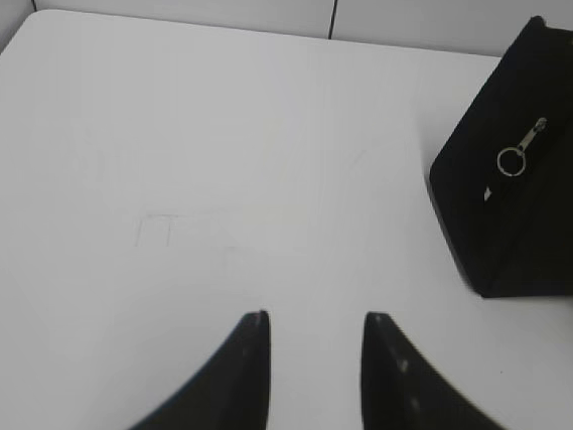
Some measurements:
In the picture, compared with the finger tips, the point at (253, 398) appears lower.
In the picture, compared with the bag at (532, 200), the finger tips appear lower.
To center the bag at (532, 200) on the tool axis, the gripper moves 0.160 metres right and 0.049 metres down.
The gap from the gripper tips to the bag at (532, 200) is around 0.295 metres.
